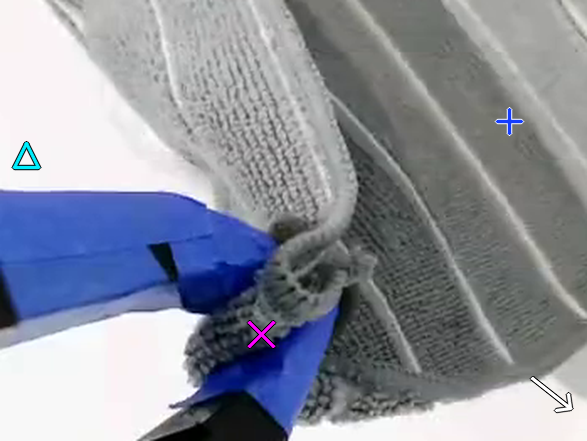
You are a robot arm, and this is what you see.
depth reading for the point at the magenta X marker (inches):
4.7
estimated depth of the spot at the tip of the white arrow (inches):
7.6
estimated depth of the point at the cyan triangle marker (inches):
14.6
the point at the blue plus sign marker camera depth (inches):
6.4
